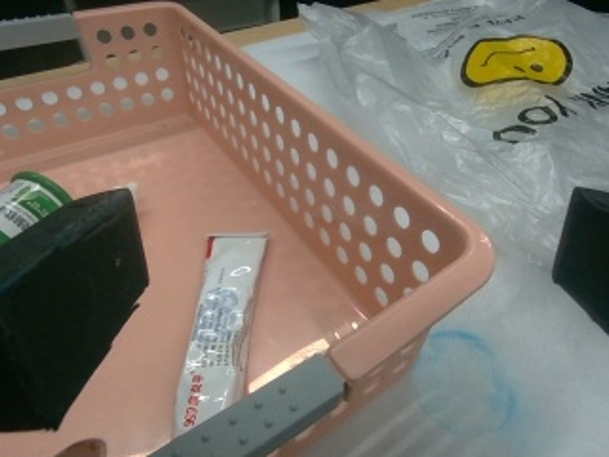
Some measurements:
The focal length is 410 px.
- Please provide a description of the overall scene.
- A pink plastic basket with perforated sides and grey handles stands on a white surface, holding a flat white tube with printed text and a partly visible green and white cylindrical container. To the right lies a crumpled translucent plastic bag bearing a yellow smiling face and black lettering. Two dark gripper fingers are visible at the left and right edges of the view.
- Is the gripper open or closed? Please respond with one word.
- Open
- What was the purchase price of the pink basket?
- The price cannot be determined.
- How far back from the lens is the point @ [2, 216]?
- Depth: 20.2 centimetres.
